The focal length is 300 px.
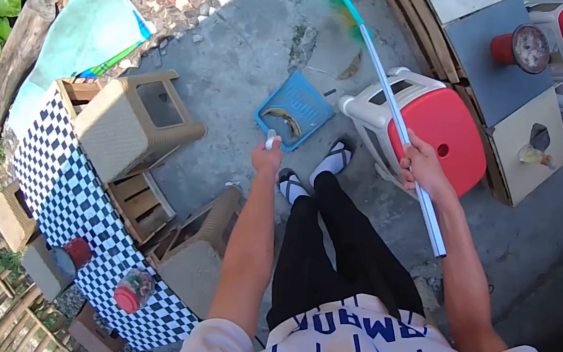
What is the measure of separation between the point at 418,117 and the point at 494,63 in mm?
446

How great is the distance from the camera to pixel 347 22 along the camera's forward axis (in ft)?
3.320

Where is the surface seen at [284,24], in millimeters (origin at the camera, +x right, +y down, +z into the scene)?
(-7, -655, 1189)

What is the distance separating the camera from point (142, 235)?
45.33 inches

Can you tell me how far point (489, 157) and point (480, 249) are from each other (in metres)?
0.831

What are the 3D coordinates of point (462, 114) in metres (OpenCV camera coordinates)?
(0.497, -0.169, 0.704)

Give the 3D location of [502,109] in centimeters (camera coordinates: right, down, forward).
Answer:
(80.6, -24.1, 85.7)

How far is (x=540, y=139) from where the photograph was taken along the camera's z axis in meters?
0.899

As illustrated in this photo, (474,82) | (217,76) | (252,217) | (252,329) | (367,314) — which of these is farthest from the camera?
(217,76)

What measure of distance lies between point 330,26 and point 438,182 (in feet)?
2.931

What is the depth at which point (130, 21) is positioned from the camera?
3.769 ft

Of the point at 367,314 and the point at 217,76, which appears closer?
the point at 367,314

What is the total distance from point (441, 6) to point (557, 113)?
0.724 metres

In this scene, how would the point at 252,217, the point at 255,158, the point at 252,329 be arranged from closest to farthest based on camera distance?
1. the point at 252,329
2. the point at 252,217
3. the point at 255,158

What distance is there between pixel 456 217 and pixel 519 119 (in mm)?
818

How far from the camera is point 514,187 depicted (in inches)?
38.46

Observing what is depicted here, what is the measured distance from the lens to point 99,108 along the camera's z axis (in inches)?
35.88

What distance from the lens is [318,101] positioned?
1.249 m

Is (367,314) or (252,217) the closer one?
(367,314)

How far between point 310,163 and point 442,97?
0.722m

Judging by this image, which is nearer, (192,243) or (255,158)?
(255,158)

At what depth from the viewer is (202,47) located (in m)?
1.266

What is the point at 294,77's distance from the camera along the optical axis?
123.7cm
